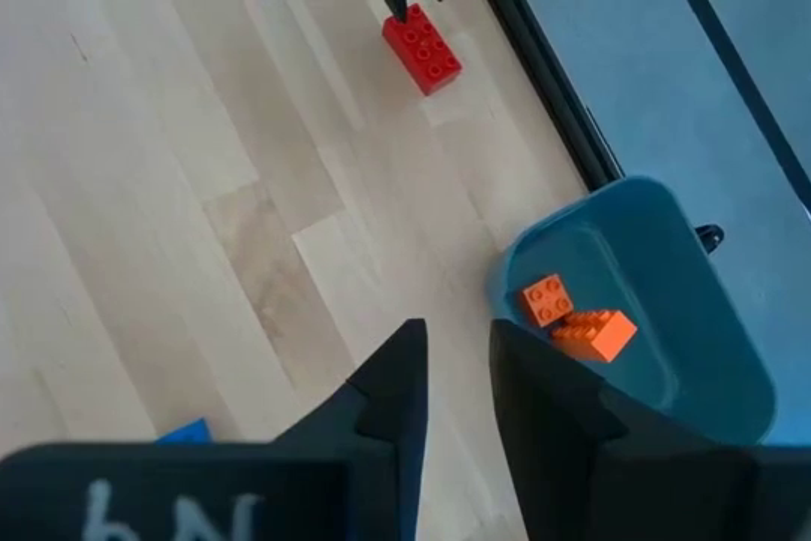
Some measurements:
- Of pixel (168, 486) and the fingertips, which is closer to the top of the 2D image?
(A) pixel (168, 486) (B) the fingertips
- (B) the fingertips
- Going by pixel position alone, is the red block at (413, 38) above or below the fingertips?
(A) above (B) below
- (A) above
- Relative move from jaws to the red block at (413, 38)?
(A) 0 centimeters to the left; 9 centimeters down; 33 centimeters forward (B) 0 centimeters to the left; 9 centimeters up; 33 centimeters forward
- (B) 0 centimeters to the left; 9 centimeters up; 33 centimeters forward
